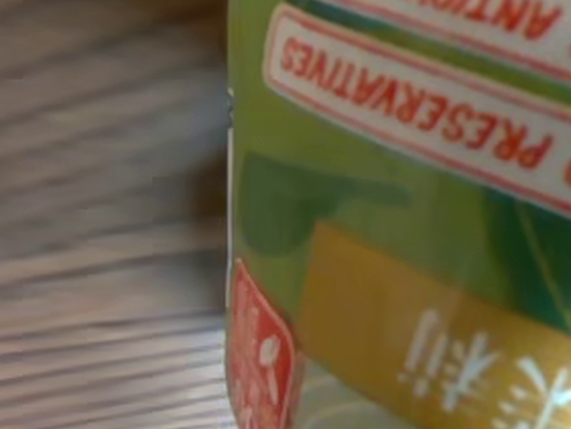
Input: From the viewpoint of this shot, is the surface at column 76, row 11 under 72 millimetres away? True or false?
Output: false
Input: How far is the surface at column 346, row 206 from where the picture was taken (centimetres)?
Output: 6.3
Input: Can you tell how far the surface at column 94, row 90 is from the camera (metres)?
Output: 0.108
